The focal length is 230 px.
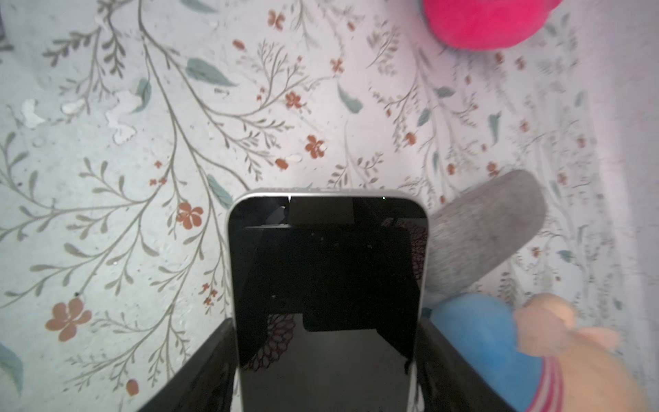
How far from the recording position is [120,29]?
0.460 feet

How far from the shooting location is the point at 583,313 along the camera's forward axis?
0.981 feet

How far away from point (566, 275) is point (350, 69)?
14.05 inches

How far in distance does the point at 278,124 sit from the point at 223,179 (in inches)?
2.16

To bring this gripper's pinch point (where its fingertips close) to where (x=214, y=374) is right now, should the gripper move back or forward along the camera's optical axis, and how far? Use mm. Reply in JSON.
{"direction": "back", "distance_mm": 20}

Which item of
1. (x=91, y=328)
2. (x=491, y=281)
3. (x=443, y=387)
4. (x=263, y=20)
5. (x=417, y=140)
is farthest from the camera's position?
(x=491, y=281)

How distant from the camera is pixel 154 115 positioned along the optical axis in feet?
0.47

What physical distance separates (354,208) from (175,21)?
16.8 cm

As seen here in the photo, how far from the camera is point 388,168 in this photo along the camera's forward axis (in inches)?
8.07

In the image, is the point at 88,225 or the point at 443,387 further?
the point at 88,225

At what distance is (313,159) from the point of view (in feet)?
0.59

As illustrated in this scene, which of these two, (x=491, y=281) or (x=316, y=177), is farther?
(x=491, y=281)

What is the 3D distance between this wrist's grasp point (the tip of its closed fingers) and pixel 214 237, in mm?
97

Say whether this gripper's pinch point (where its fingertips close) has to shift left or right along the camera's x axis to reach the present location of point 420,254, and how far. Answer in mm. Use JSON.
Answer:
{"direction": "right", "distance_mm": 41}

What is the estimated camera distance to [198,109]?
0.15 metres

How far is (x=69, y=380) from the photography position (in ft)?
0.40

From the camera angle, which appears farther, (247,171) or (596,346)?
(596,346)

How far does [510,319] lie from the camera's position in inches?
6.69

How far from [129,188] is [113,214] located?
0.63 inches

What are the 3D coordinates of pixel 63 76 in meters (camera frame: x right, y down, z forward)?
(-0.148, -0.066, 0.129)

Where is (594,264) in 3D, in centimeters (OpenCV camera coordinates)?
(36.8, 8.1, 31.6)

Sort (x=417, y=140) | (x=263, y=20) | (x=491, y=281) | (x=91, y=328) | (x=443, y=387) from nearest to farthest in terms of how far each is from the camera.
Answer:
1. (x=443, y=387)
2. (x=91, y=328)
3. (x=263, y=20)
4. (x=417, y=140)
5. (x=491, y=281)

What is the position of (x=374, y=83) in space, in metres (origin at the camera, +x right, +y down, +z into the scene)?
(0.043, -0.099, 0.207)

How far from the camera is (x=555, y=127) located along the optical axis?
0.31 meters

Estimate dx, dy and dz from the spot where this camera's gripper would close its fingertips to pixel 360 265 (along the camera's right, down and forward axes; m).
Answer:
(0.014, -0.024, 0.010)

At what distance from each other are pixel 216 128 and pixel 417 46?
8.08 inches

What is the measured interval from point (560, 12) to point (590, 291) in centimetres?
36.9
